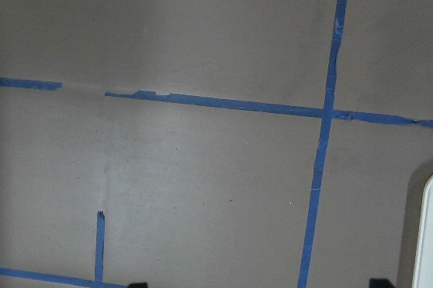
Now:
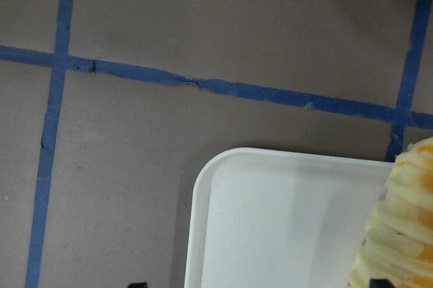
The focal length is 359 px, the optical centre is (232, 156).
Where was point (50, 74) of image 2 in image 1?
[320, 122]
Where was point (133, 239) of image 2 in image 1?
[375, 224]
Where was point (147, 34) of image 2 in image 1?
[387, 93]
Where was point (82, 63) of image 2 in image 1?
[343, 114]
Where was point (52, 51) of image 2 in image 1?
[322, 107]
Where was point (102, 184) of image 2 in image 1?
[355, 190]
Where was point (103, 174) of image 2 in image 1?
[356, 184]
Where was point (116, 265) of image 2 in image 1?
[364, 241]
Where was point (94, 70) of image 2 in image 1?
[351, 118]
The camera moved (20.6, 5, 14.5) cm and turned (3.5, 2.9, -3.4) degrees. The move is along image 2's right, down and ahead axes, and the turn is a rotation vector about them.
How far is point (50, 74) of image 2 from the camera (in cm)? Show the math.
Match in image 1: (320, 122)
Lens distortion: small
Corrected for the turn = (320, 122) rotated by (-3.5, -2.9, 3.4) degrees = (302, 149)
Parallax in x = 302 - 50 = 252 px
Pixels from centre = 302 - 232 = 70 px
Depth = (focal length * move right - pixels from centre * move ahead) / parallax = (359 * 20.6 - 70 * 14.5) / 252 = (7395.4 - 1015) / 252 = 6380.4 / 252 = 25.3 cm
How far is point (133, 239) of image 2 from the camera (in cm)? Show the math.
Match in image 1: (375, 224)
Lens distortion: small
Corrected for the turn = (375, 224) rotated by (-3.5, -2.9, 3.4) degrees = (351, 253)
Parallax in x = 351 - 133 = 218 px
Pixels from centre = 351 - 232 = 119 px
Depth = (focal length * move right - pixels from centre * move ahead) / parallax = (359 * 20.6 - 119 * 14.5) / 218 = (7395.4 - 1725.5) / 218 = 5669.9 / 218 = 26.0 cm
